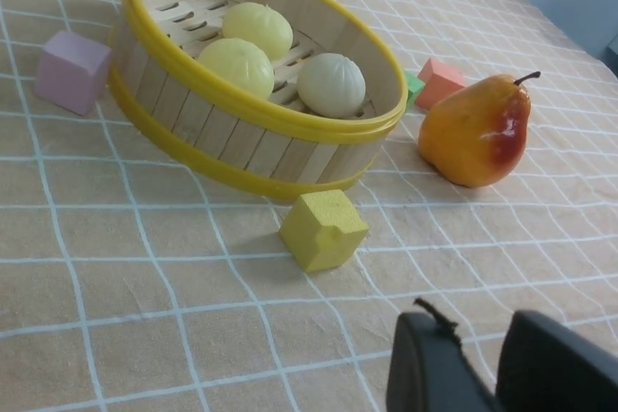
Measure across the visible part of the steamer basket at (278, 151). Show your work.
Physical size ≈ 19.7 cm
Edge pixels: (122, 10), (380, 145)
Apparent size = √((380 - 122)² + (145 - 10)²) = 291 px
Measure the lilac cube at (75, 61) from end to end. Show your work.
Physical size ≈ 4.7 cm
Edge pixels: (59, 105), (85, 37)
Apparent size = √((85 - 59)² + (105 - 37)²) = 73 px
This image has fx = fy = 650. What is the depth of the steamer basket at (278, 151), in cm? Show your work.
Distance = focal length × physical size / apparent size = 650 × 19.7 / 291 = 44.0 cm
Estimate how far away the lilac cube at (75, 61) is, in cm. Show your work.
Distance = focal length × physical size / apparent size = 650 × 4.7 / 73 = 41.8 cm
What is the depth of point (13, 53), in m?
0.445
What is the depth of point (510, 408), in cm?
10.8
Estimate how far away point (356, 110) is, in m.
0.482
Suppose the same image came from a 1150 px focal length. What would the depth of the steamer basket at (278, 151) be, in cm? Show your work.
Distance = focal length × physical size / apparent size = 1150 × 19.7 / 291 = 77.9 cm
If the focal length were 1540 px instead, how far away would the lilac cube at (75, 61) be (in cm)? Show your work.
Distance = focal length × physical size / apparent size = 1540 × 4.7 / 73 = 99.2 cm
